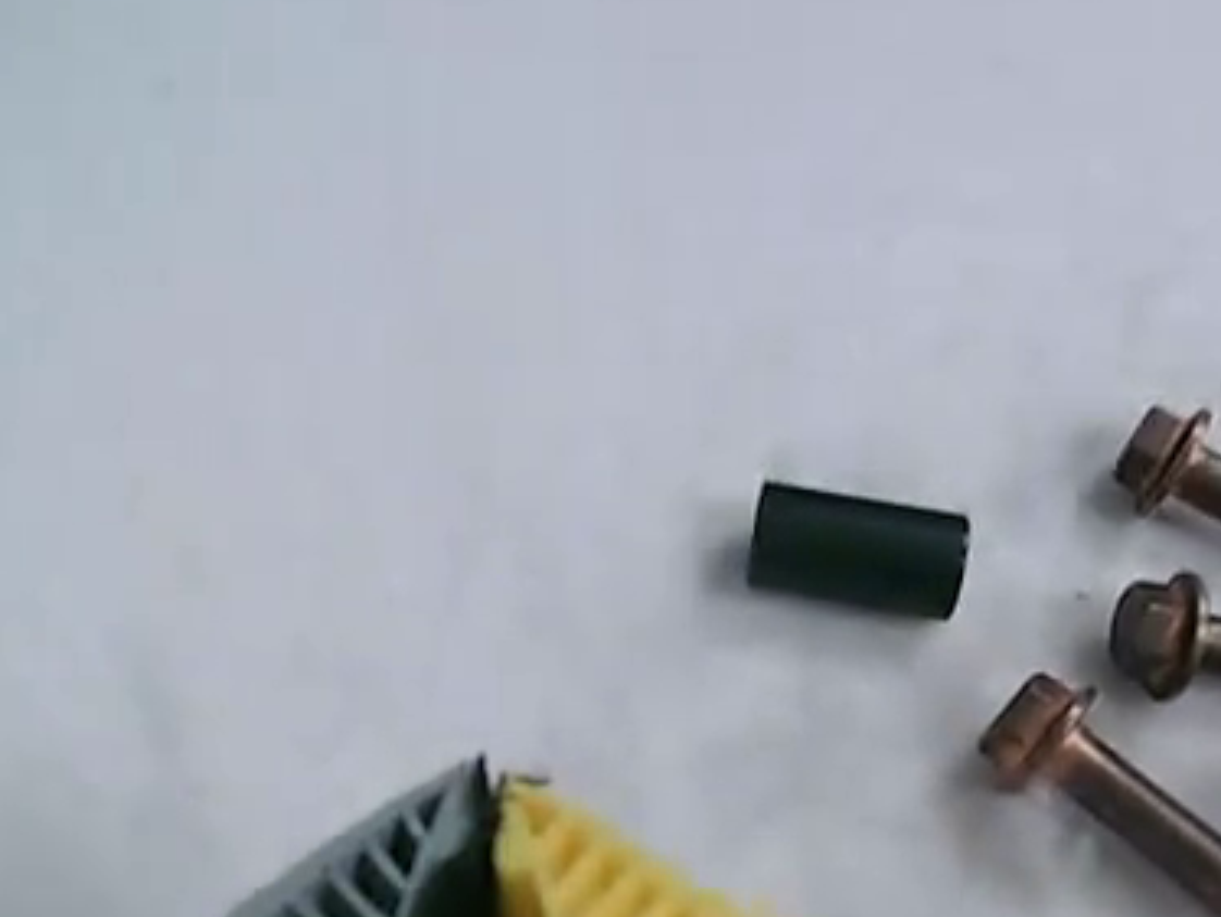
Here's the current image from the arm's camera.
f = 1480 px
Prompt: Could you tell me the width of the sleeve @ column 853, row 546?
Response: Around 0.6in.

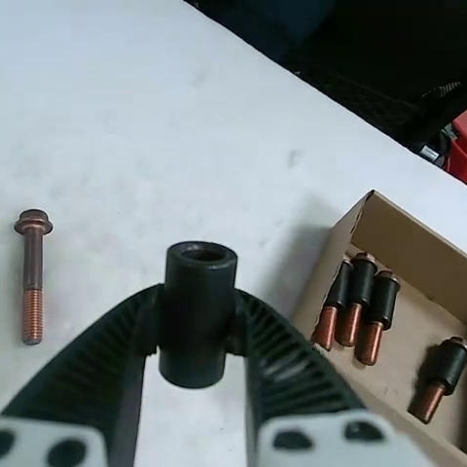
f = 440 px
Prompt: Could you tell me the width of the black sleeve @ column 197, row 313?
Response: Around 0.8in.

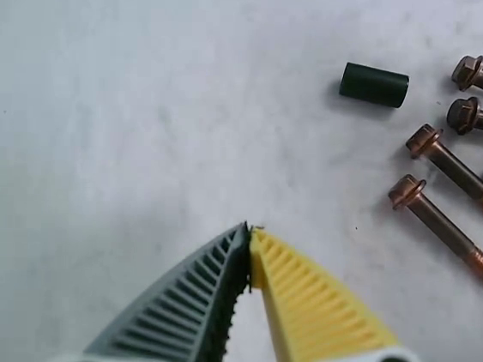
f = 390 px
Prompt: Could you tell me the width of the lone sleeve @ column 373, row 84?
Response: Around 0.6in.

